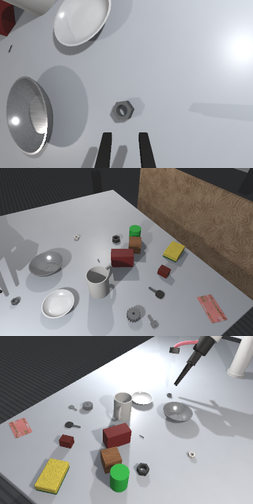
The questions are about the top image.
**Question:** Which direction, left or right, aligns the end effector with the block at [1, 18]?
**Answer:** Should be left.

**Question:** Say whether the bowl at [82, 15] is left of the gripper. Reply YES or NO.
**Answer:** YES

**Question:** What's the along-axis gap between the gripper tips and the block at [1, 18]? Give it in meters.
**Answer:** Something like 0.185 m.

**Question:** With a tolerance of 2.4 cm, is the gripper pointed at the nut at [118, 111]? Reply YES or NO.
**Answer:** YES

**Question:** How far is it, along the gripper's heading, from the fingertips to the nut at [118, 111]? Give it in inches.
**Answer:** Around 2.0 in forward.

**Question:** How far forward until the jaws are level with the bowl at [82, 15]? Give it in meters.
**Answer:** Around 0.129 m forward.

